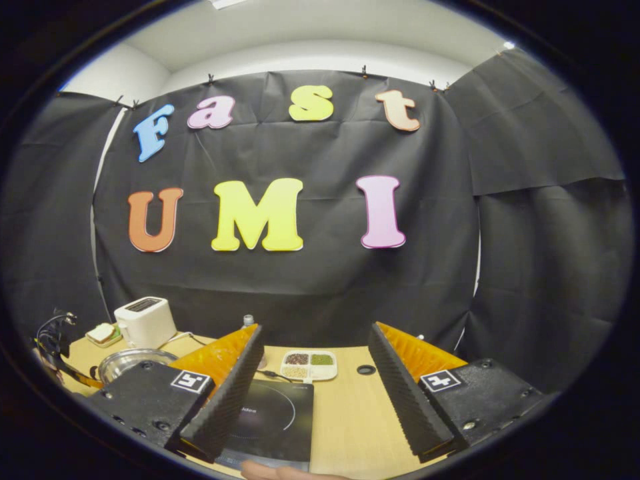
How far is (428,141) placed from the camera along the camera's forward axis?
0.76 meters

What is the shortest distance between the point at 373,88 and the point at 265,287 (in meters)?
1.19

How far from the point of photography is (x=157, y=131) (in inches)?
27.71

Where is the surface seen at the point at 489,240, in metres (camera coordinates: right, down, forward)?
(0.679, -0.004, 0.658)

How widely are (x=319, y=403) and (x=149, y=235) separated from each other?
0.93m

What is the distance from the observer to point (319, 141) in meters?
0.80

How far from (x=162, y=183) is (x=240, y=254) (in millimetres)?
525

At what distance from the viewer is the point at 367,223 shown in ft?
2.54

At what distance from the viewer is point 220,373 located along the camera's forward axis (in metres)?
0.07

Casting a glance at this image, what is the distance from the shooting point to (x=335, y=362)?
524 millimetres

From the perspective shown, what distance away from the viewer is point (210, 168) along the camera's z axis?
0.78 metres

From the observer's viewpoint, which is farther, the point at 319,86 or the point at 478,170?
the point at 319,86

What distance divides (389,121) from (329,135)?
0.29 meters

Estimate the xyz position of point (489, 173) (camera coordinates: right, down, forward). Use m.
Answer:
(0.692, -0.311, 0.625)

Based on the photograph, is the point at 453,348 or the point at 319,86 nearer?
the point at 453,348

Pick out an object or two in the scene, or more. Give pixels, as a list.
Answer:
- cooktop (276, 419)
- pot (133, 362)

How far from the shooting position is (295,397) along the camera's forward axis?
337mm
